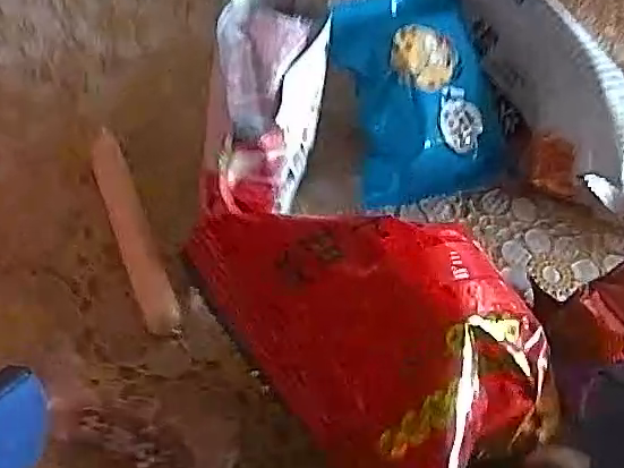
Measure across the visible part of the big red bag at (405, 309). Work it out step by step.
Physical span: about 6.8 cm
Opposite edges: (282, 398), (484, 253)
Apparent span = sqrt((484 - 282)^2 + (398 - 253)^2) = 249 px
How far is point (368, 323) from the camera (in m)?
0.213
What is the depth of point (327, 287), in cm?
22.0
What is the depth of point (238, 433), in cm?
25.0
